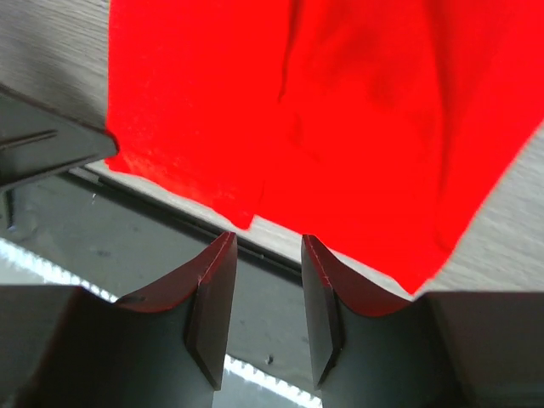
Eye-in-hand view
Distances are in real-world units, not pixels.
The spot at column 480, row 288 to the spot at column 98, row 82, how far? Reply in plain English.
~28.1 centimetres
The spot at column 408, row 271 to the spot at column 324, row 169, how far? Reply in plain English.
~8.4 centimetres
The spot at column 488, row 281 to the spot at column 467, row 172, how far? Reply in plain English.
~7.3 centimetres
